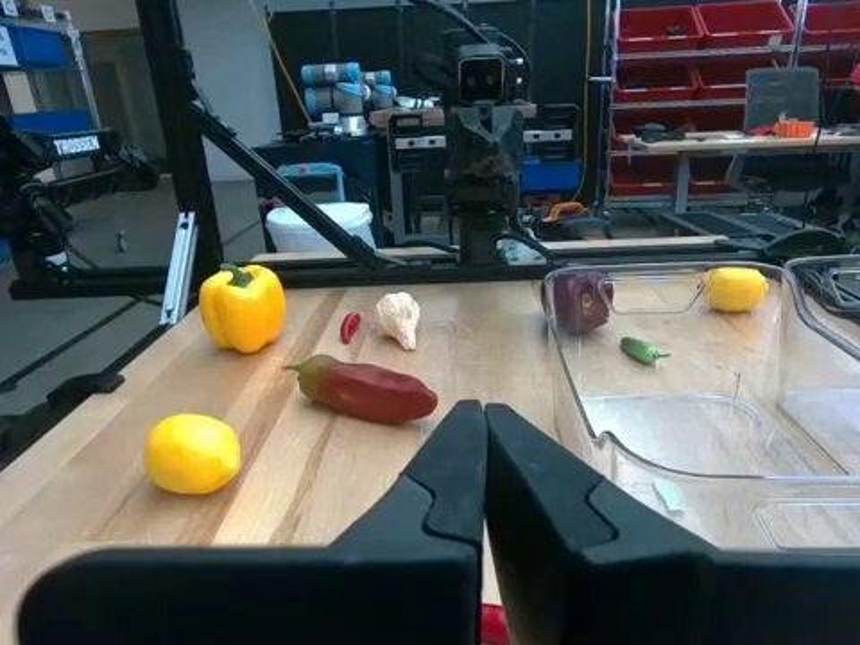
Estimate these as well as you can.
To get the lemon seen at (192, 459) more centred, should the arm rotate the camera a bit right?
No.
Were the wrist camera rolled upside down about its lens axis, would the lemon seen at (192, 459) show up to the right or left of the red pepper seen at (377, 395)?
Right.
From the camera's view, which side of the gripper is the red pepper seen at (377, 395) on, right or left?
Left.
